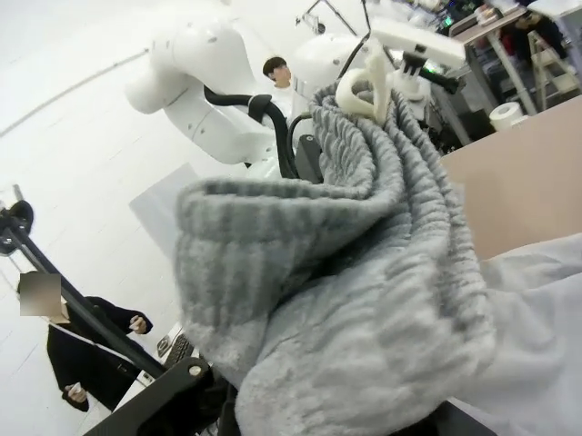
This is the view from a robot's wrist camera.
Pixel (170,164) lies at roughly 280 cm from the camera.
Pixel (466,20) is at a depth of 199 cm.
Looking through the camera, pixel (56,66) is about 218 cm away.
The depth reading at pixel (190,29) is 50 cm.
